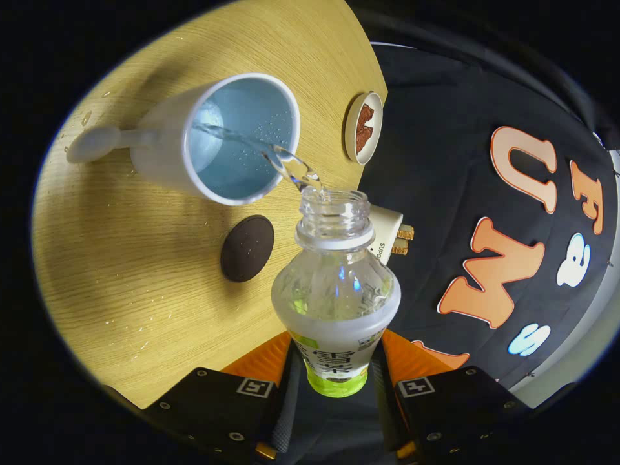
* **point 352,163 vs point 352,274 nearer:** point 352,274
* **little dish (x, y):** 363,127
* **dark round coaster position in the image:** 247,248
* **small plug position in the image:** no small plug in view
* **range the tilted bottle at 336,290 to point 482,160 (m):** 0.707
